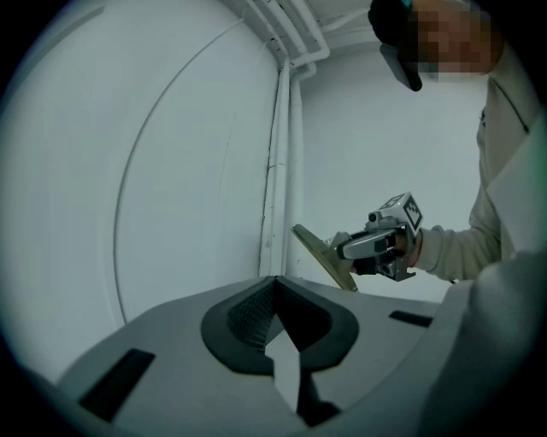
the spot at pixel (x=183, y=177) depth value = 35.1 cm
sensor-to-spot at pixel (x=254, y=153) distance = 62.3 cm
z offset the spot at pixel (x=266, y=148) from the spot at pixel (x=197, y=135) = 33.4 cm
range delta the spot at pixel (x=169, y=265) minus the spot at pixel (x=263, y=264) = -29.2 cm
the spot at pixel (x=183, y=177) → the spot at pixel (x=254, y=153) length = 38.7 cm
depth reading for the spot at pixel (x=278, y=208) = 61.5 cm
